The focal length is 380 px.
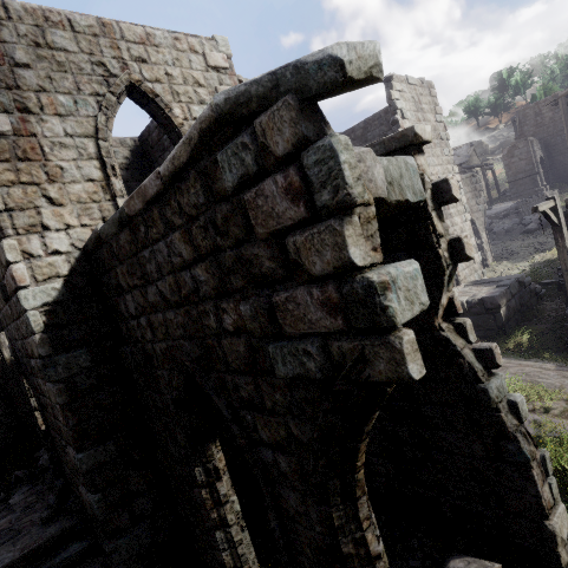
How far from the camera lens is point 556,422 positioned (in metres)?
8.40

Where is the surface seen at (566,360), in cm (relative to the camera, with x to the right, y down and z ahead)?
(831, 225, 1111)

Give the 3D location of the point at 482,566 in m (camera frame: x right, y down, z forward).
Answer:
(2.78, 3.95, 5.26)

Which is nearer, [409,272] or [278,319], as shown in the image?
[409,272]

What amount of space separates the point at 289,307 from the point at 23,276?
5.33 metres

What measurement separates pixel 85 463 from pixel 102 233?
152 inches

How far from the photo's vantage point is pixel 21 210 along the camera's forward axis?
6340 mm

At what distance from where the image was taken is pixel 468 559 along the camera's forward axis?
552 centimetres

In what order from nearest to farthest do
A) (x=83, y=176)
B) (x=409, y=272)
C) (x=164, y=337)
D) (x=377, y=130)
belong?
(x=409, y=272) < (x=164, y=337) < (x=83, y=176) < (x=377, y=130)

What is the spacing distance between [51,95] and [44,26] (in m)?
1.32

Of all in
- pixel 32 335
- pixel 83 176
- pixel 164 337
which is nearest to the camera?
pixel 164 337

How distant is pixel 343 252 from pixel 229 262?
1398mm

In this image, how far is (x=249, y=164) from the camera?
297 cm

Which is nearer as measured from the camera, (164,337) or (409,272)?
(409,272)

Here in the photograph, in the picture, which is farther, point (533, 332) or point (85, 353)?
point (533, 332)

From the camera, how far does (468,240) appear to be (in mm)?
5412

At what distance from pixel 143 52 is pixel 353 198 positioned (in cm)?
812

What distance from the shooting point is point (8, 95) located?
6.48 m

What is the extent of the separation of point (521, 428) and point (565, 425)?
4064mm

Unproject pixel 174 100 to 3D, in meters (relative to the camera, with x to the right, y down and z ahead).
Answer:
(-2.46, -4.10, 8.50)

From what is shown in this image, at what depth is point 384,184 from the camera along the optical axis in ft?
10.2

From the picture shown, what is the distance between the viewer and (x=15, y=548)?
7444 mm

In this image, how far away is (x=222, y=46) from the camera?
31.5 feet
